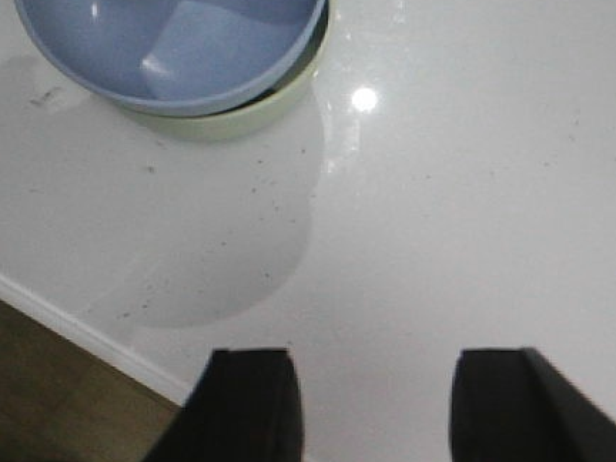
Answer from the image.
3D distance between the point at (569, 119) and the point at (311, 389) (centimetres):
21.1
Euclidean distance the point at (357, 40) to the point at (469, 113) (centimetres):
8.0
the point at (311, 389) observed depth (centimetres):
33.8
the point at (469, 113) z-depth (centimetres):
39.5
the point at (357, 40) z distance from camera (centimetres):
41.4
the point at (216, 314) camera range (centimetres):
35.2
